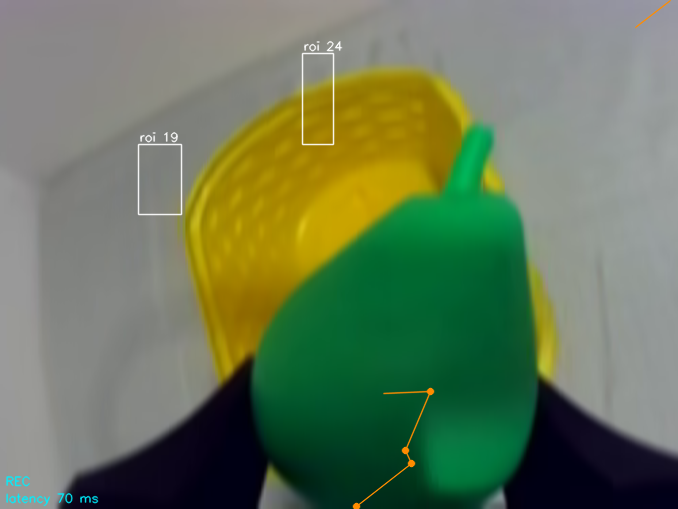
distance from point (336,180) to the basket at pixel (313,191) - 2.0 cm
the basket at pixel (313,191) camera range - 40.6 cm
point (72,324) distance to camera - 52.0 cm
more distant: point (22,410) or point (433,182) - point (22,410)
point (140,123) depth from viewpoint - 53.1 cm
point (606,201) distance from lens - 34.6 cm
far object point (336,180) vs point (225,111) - point (225,111)
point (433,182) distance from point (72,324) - 41.0 cm
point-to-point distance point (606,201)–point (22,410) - 60.6 cm
